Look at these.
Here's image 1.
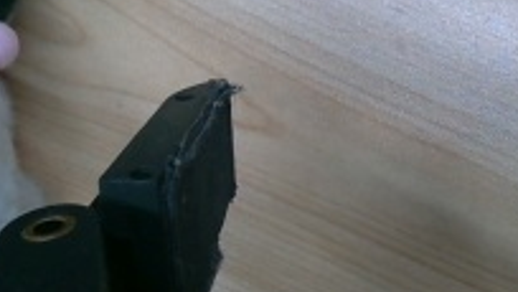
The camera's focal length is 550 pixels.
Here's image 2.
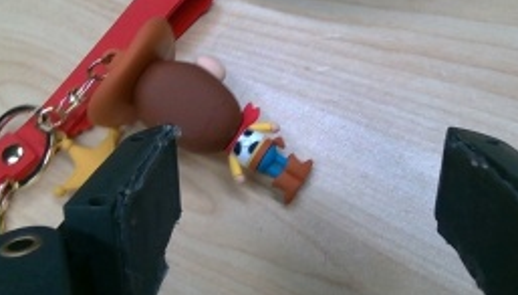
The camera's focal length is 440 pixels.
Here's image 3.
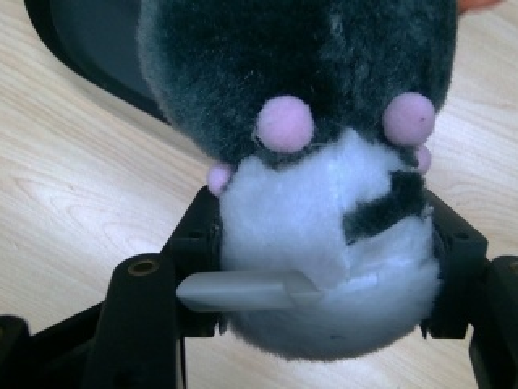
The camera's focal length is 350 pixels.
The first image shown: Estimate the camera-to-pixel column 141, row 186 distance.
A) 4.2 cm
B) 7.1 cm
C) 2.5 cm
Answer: B
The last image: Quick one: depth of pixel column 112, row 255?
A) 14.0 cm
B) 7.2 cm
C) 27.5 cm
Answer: C
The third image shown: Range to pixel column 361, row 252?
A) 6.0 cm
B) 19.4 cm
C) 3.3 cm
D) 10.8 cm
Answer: A
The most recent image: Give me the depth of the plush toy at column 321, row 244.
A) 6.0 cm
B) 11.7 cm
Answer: A
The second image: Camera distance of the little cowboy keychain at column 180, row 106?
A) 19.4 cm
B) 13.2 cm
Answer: B
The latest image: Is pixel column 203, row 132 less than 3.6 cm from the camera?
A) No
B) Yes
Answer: A
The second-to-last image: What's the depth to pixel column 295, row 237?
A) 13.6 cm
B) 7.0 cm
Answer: A
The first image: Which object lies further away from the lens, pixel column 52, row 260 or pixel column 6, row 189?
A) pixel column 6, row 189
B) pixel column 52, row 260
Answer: A
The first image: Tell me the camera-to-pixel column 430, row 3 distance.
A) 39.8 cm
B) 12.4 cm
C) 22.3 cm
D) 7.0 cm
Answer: B
